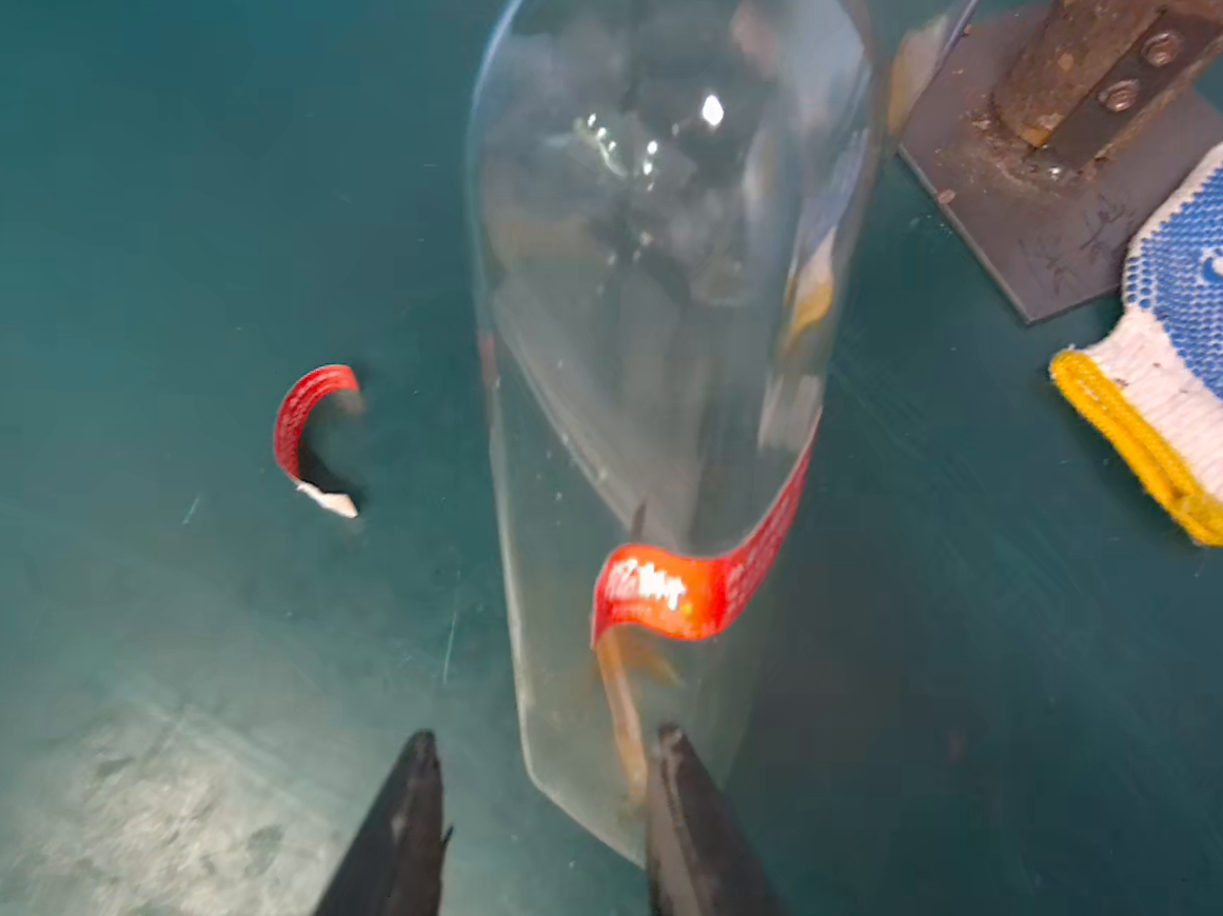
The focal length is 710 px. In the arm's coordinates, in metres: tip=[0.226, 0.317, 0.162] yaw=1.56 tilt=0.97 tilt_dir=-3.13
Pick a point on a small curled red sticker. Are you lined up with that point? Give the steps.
Small curled red sticker: at (321, 382)
Where the gripper would land if lowered vertically: (543, 787)
Gap right in the picture ≈ -0.089 m
Gap up in the picture ≈ 0.132 m
Picture right, in the arm's axes = (cos(yaw), sin(yaw)) = (cos(1.56), sin(1.56)) = (0.011, 1.000)
Picture up, in the arm's axes = (-sin(yaw), cos(yaw)) = (-1.000, 0.011)
Move = gap right · picture right + gap up · picture up = -0.089 · (0.011, 1.000) + 0.132 · (-1.000, 0.011) = (-0.133, -0.088) m
New position = tip + move = (0.226, 0.317) + (-0.133, -0.088) = (0.093, 0.229) m
Distance to move = √((-0.133)² + (-0.088)²) = 0.159 m
Lined up (within 0.02 m)? 0.159 ≥ 0.02, so no
